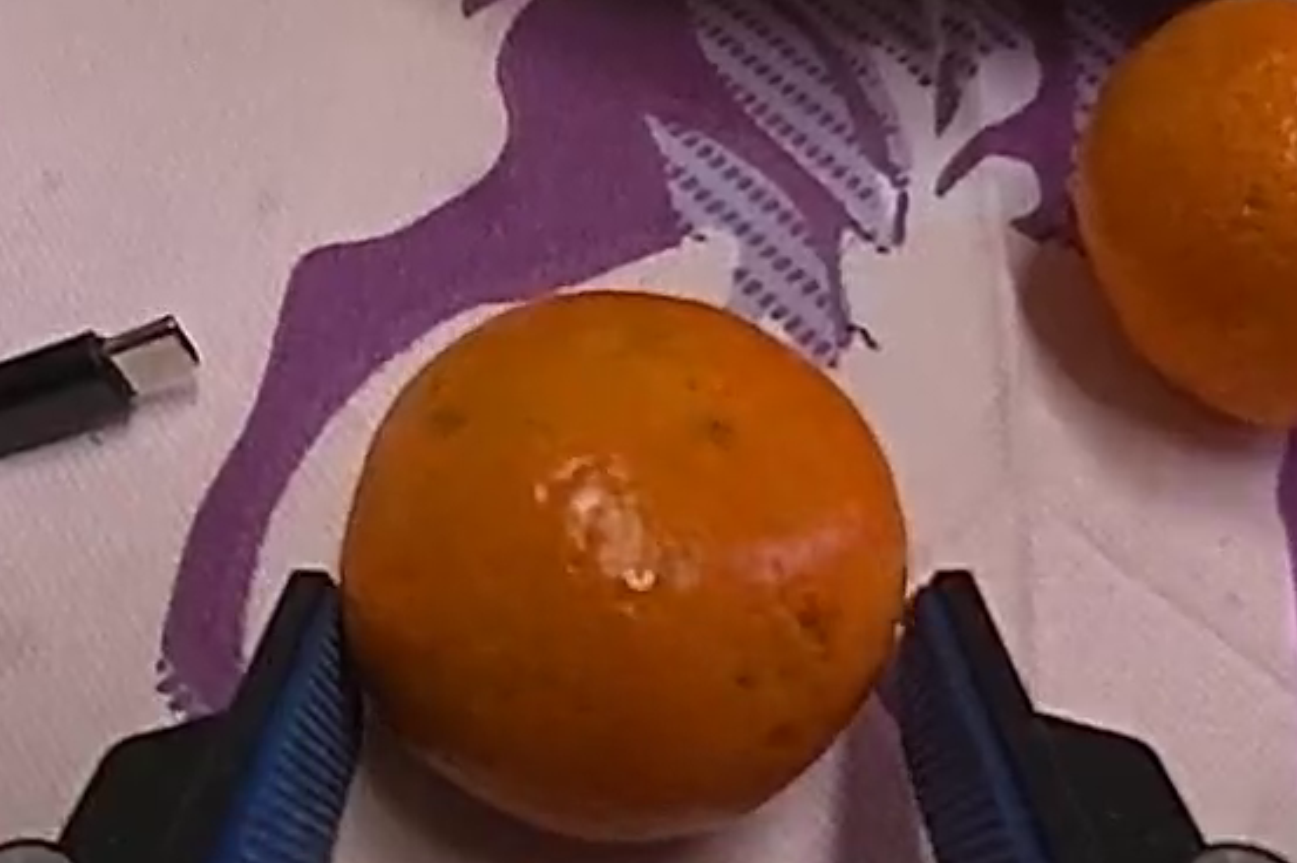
From what you can see, is the heavier orange at (627,538) narrow enough to fit between fingers opened to 70 millimeters? Answer yes or no.
Yes.
To place the heavier orange at (627,538) at the round orange at (1279,179), which direction across the image would it travel, left or right?
right
Answer up or down. In the frame, which way is the heavier orange at (627,538) from the round orange at (1279,179)?
down
